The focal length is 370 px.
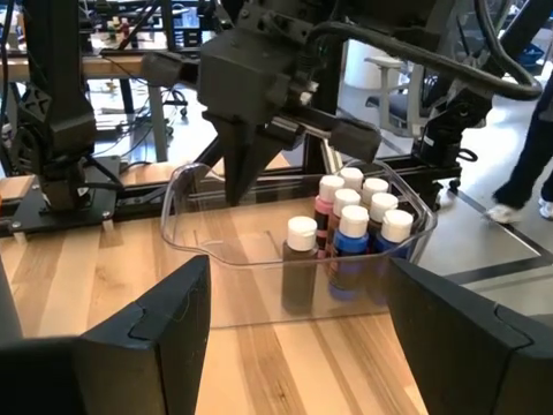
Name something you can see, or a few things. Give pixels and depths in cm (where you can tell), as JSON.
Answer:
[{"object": "clear plastic bin", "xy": [194, 235]}, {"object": "white-capped paint bottles", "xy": [353, 219], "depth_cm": 35.3}]

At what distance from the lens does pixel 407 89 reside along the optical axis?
6.795 ft

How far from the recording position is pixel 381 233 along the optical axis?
359 millimetres

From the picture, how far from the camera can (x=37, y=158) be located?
1.476ft

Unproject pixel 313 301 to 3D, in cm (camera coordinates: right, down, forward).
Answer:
(3.6, 9.1, 36.0)

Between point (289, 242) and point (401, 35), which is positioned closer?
point (401, 35)

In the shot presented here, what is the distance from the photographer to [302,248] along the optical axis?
0.34 m

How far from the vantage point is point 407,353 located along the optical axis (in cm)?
9.2

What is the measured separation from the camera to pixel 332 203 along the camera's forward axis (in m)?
0.41

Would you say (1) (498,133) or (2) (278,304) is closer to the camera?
(2) (278,304)

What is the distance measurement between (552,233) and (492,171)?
0.78 m

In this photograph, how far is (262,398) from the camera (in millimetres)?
304

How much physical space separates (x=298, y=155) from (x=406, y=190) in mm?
237

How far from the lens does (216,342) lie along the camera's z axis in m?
0.09

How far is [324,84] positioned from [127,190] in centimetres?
32.5

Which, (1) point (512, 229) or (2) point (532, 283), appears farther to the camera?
(1) point (512, 229)

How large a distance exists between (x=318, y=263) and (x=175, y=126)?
120.62 inches

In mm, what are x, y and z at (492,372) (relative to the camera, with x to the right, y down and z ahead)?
(36, 28, 62)
